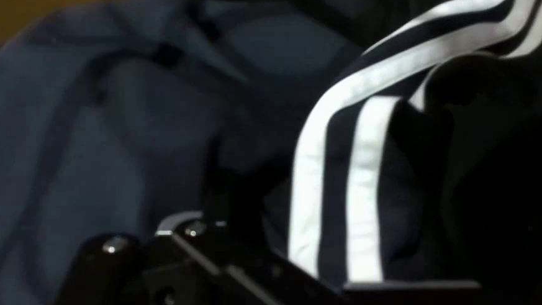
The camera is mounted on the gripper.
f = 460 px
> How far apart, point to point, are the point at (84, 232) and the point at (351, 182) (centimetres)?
9.2
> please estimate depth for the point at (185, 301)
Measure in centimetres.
11.5
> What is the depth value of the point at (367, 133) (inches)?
5.8
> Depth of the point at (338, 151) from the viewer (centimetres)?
14.9
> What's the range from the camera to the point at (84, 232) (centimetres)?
15.8
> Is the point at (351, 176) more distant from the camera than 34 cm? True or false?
false
